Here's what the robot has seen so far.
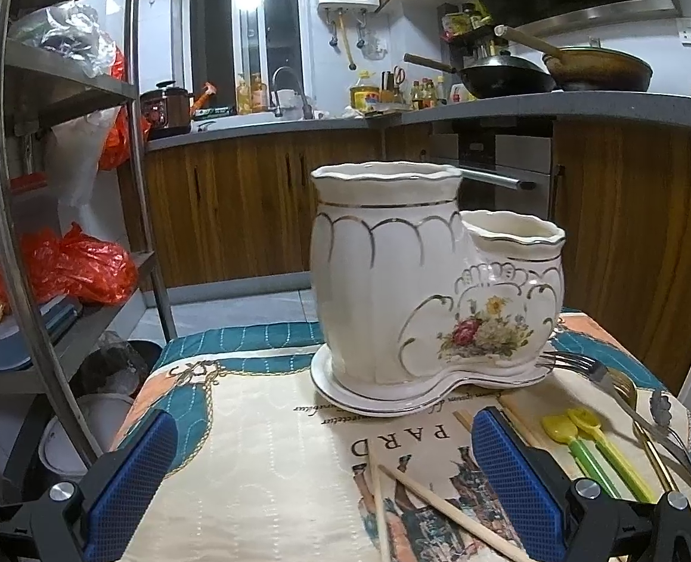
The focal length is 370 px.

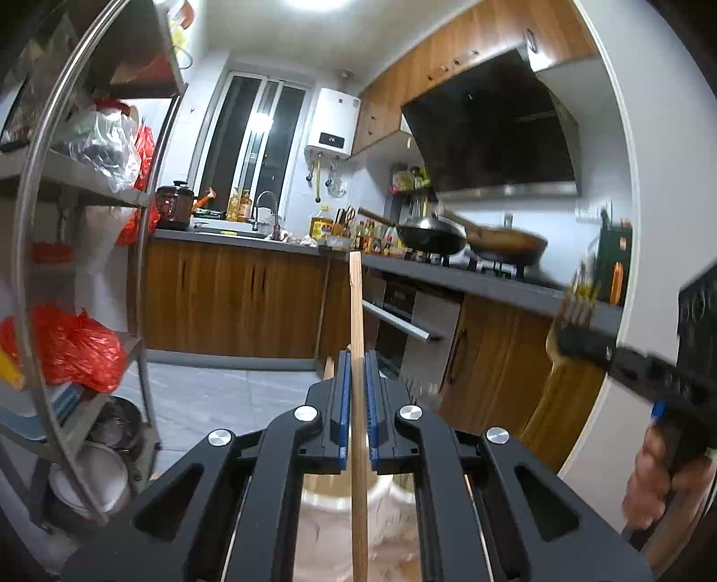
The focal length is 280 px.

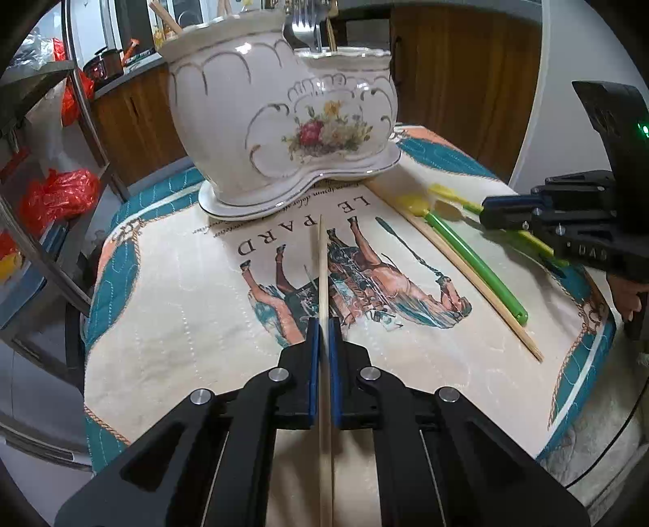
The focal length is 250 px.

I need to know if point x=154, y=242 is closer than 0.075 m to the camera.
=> No.
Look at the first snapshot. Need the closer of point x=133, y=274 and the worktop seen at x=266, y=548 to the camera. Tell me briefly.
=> It looks like the worktop seen at x=266, y=548 is nearer.
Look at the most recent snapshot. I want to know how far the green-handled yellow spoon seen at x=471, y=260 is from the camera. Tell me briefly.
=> It's about 0.148 m away.
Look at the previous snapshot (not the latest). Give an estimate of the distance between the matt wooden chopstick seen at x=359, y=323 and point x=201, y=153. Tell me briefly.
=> That's roughly 2.264 m.
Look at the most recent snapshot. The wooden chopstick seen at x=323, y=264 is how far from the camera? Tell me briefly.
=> Somewhere near 0.155 m.
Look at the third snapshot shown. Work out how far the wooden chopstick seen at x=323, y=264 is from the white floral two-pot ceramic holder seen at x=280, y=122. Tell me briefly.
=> Somewhere around 0.091 m.
